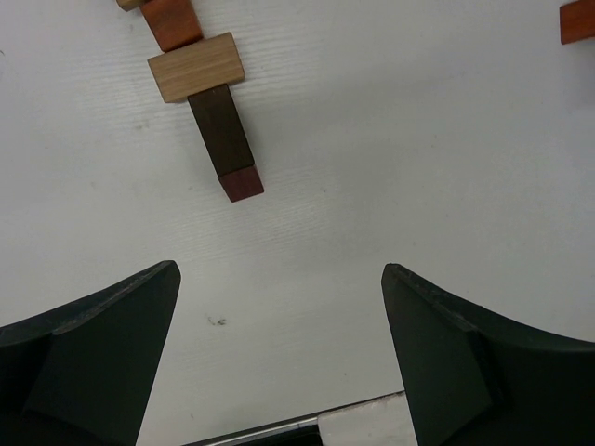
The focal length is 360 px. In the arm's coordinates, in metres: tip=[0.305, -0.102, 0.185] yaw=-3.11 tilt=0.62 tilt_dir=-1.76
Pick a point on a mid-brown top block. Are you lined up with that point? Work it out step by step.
Mid-brown top block: pixel (189, 70)
Going straight down, the gripper lands at: (257, 196)
Offset right in the picture: about -0.046 m
Offset up in the picture: about 0.094 m
Picture right, in the arm's axes = (cos(yaw), sin(yaw)) = (cos(-3.11), sin(-3.11)) = (-1.000, -0.032)
Picture up, in the arm's axes = (-sin(yaw), cos(yaw)) = (0.032, -1.000)
Move = offset right * picture right + offset up * picture up = -0.046 * (-1.000, -0.032) + 0.094 * (0.032, -1.000) = (0.049, -0.093) m
New position = tip + move = (0.305, -0.102) + (0.049, -0.093) = (0.354, -0.195) m
Distance to move = sqrt(0.049^2 + (-0.093)^2) = 0.105 m
Lined up (within 0.02 m)? 0.105 >= 0.02, so no
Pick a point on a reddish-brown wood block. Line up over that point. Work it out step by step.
Reddish-brown wood block: pixel (172, 19)
Going straight down, the gripper lands at: (257, 196)
Offset right in the picture: about -0.054 m
Offset up in the picture: about 0.125 m
Picture right, in the arm's axes = (cos(yaw), sin(yaw)) = (cos(-3.11), sin(-3.11)) = (-1.000, -0.032)
Picture up, in the arm's axes = (-sin(yaw), cos(yaw)) = (0.032, -1.000)
Move = offset right * picture right + offset up * picture up = -0.054 * (-1.000, -0.032) + 0.125 * (0.032, -1.000) = (0.058, -0.123) m
New position = tip + move = (0.305, -0.102) + (0.058, -0.123) = (0.363, -0.225) m
Distance to move = sqrt(0.058^2 + (-0.123)^2) = 0.136 m
Lined up before moving (within 0.02 m)? 0.136 >= 0.02, so no
